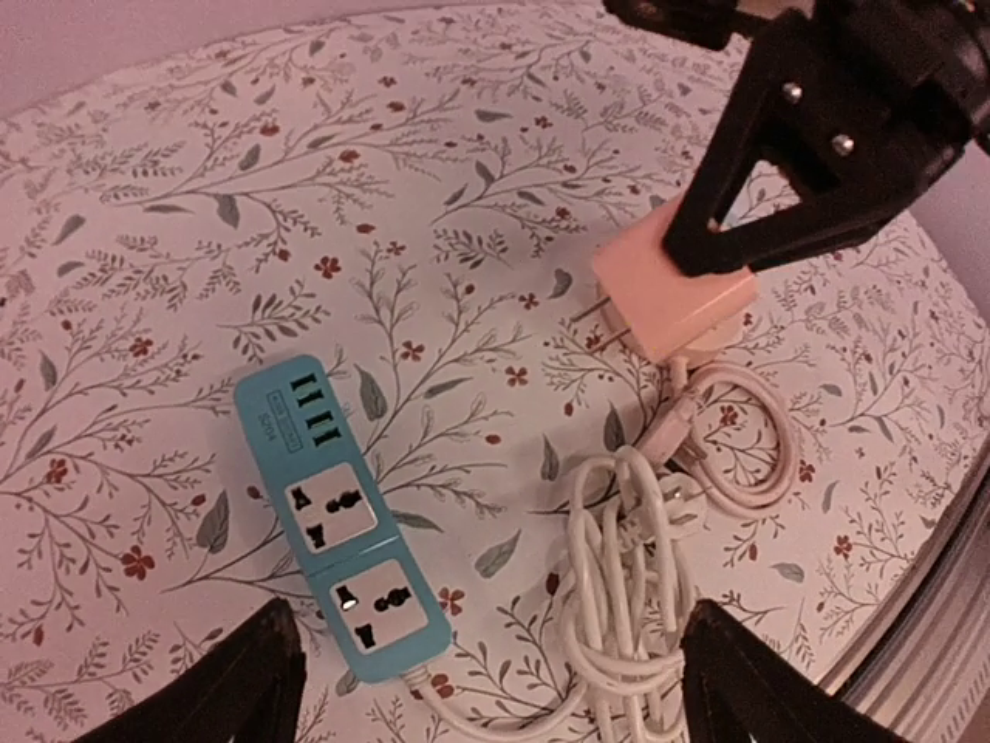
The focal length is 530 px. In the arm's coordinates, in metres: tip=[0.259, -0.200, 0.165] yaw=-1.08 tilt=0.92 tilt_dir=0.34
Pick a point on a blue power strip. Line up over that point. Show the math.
Blue power strip: pixel (387, 619)
Going straight down, the gripper lands at: (429, 623)
Error right in the picture ≈ -0.019 m
Error up in the picture ≈ 0.000 m
Picture right, in the arm's axes = (cos(yaw), sin(yaw)) = (cos(-1.08), sin(-1.08)) = (0.471, -0.882)
Picture up, in the arm's axes = (-sin(yaw), cos(yaw)) = (0.882, 0.471)
Move = error right × picture right + error up × picture up = -0.019 × (0.471, -0.882) + 0.000 × (0.882, 0.471) = (-0.009, 0.017) m
Goal = tip + move = (0.259, -0.200) + (-0.009, 0.017) = (0.250, -0.183) m
Length of the move = √((-0.009)² + 0.017²) = 0.019 m
Already lined up (within 0.02 m)? 0.019 < 0.02, so yes
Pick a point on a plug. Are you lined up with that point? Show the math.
Plug: pixel (661, 310)
Going straight down, the gripper lands at: (429, 623)
Error right in the picture ≈ 0.054 m
Error up in the picture ≈ 0.090 m
Picture right, in the arm's axes = (cos(yaw), sin(yaw)) = (cos(-1.08), sin(-1.08)) = (0.471, -0.882)
Picture up, in the arm's axes = (-sin(yaw), cos(yaw)) = (0.882, 0.471)
Move = error right × picture right + error up × picture up = 0.054 × (0.471, -0.882) + 0.090 × (0.882, 0.471) = (0.105, -0.005) m
Goal = tip + move = (0.259, -0.200) + (0.105, -0.005) = (0.364, -0.205) m
Length of the move = √(0.105² + (-0.005)²) = 0.105 m
Lined up (within 0.02 m)? 0.105 ≥ 0.02, so no
